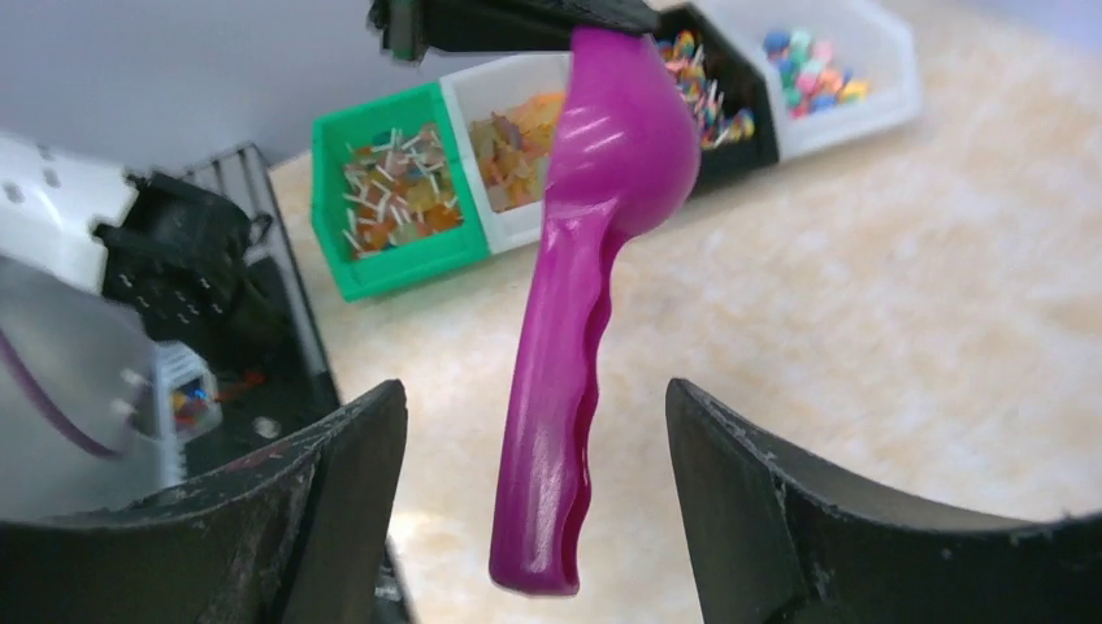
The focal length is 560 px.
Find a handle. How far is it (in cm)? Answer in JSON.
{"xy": [541, 510], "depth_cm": 14.0}
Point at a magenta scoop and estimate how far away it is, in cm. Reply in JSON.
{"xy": [625, 155], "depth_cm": 17.4}
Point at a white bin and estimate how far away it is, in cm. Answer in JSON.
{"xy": [870, 35], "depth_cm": 46.2}
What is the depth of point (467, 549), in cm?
33.7
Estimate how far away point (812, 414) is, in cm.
34.9
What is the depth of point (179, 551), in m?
0.056
